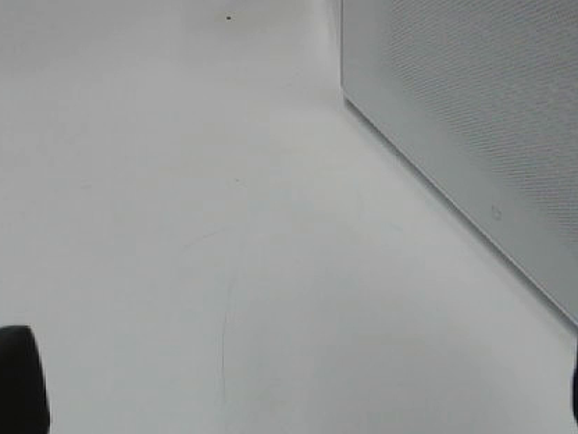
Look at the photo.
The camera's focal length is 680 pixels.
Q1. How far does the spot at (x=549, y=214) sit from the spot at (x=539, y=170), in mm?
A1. 27 millimetres.

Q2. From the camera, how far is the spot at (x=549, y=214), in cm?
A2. 38.5 centimetres.

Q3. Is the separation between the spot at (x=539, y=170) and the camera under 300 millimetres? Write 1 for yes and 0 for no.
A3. 0

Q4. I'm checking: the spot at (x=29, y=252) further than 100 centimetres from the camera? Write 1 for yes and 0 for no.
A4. 0

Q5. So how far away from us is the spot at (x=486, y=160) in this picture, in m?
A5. 0.416 metres.

